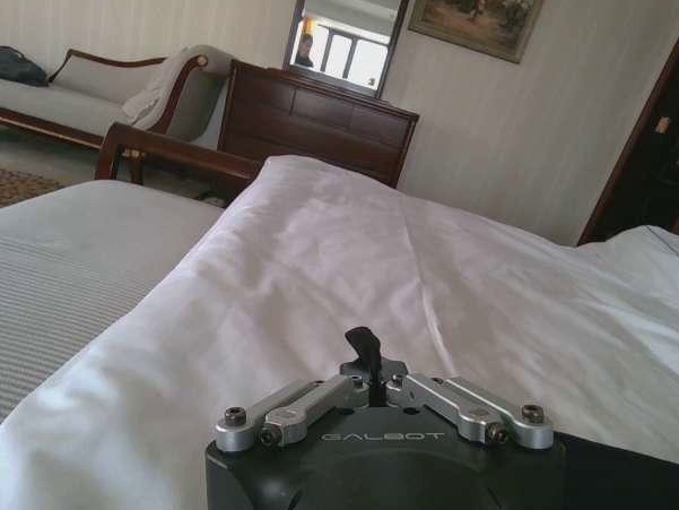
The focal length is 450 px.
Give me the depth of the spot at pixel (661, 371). 23.0 inches.
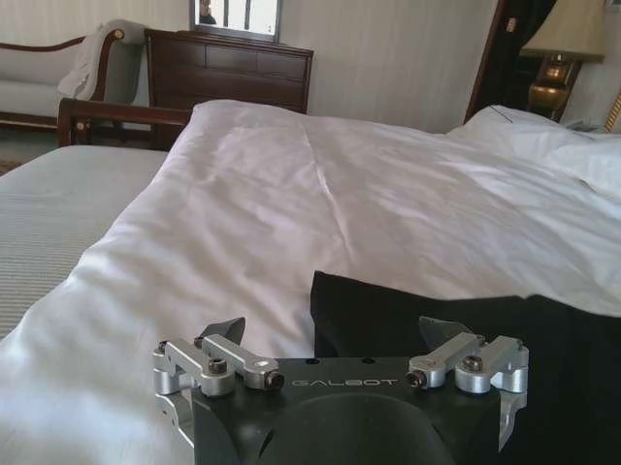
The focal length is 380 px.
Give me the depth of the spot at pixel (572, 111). 93.9 inches.
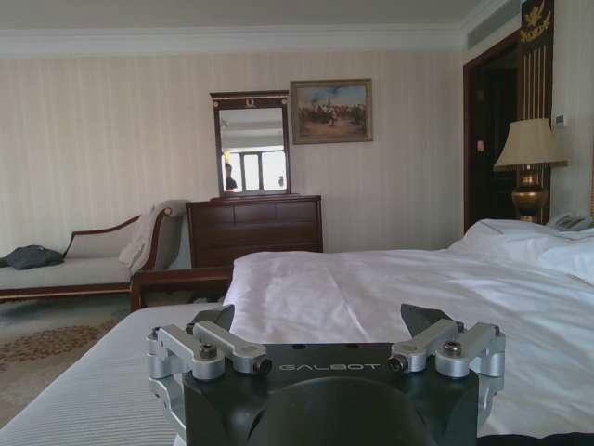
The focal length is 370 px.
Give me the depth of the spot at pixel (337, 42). 139.9 inches.
